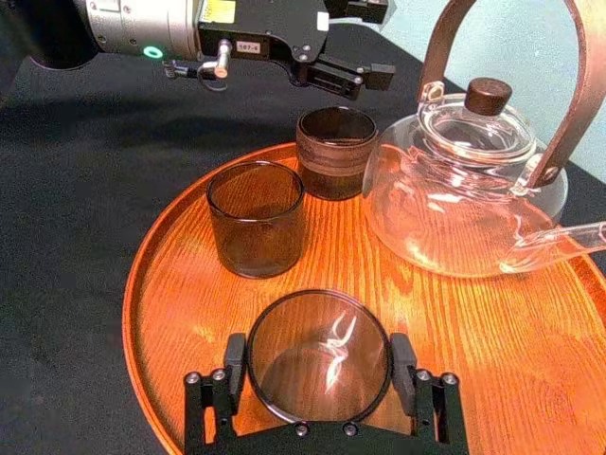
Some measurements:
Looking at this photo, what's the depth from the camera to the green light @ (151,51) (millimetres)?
287 millimetres or so.
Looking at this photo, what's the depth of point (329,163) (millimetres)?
313 millimetres or so.
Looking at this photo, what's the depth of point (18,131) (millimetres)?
429 millimetres or so.
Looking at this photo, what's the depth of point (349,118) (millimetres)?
352 millimetres or so.
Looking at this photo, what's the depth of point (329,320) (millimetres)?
199 millimetres or so.
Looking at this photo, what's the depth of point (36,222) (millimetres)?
318 millimetres or so.
